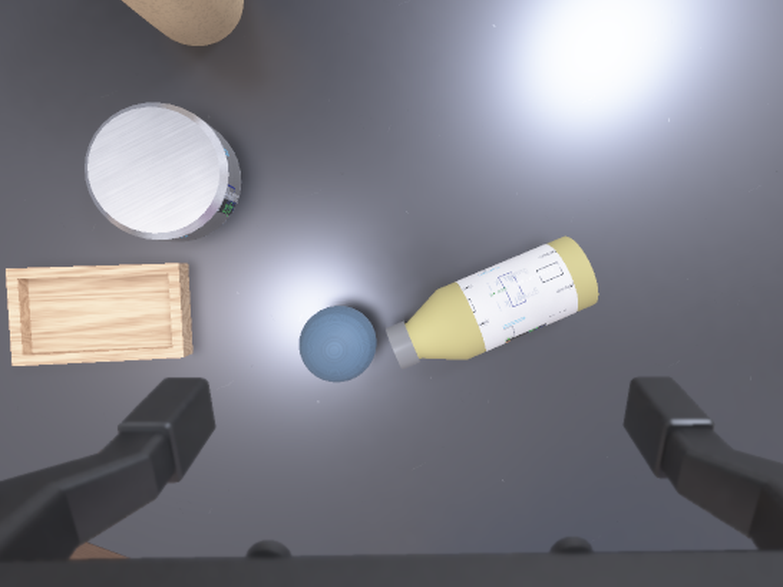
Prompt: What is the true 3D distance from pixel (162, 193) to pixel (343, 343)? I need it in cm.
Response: 14.5

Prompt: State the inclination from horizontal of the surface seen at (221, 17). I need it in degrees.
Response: 85

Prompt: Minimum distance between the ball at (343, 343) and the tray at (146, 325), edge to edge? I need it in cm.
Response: 7.8

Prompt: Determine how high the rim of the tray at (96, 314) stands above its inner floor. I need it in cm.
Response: 0.9

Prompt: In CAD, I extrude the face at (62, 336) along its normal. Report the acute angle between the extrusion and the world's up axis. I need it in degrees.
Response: 0

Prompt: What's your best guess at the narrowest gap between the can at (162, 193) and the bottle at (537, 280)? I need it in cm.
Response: 13.1

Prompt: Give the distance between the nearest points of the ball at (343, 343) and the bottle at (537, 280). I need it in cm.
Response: 0.8

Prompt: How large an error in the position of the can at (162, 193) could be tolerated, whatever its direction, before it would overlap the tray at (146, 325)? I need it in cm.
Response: 1.5

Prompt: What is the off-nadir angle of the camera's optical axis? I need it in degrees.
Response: 3

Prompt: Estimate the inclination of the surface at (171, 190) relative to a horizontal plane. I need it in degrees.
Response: 0

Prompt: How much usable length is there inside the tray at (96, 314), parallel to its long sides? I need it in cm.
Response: 9.2

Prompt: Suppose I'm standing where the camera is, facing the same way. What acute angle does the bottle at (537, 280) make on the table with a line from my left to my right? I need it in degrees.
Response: 23

